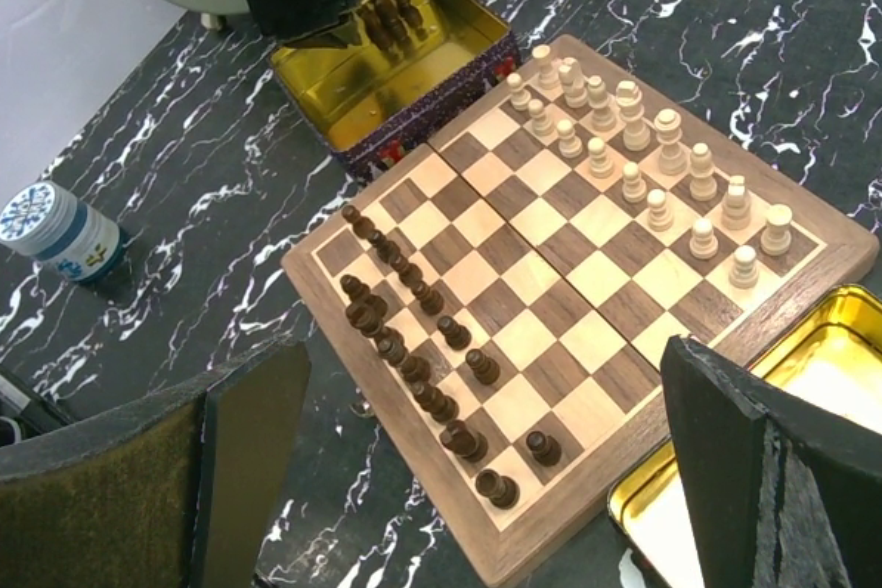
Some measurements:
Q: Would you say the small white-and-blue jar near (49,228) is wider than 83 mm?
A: No
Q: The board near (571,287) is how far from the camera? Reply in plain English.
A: Relative to the camera, the board near (571,287) sits at a depth of 396 mm.
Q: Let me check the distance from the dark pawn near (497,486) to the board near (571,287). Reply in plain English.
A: Measured in 3D, the distance from the dark pawn near (497,486) to the board near (571,287) is 131 mm.
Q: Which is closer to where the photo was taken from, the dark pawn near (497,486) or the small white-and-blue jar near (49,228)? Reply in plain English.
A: Between the small white-and-blue jar near (49,228) and the dark pawn near (497,486), the nearer to the camera turns out to be the dark pawn.
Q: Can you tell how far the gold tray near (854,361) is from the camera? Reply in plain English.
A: The depth at the gold tray near (854,361) is 345 mm.
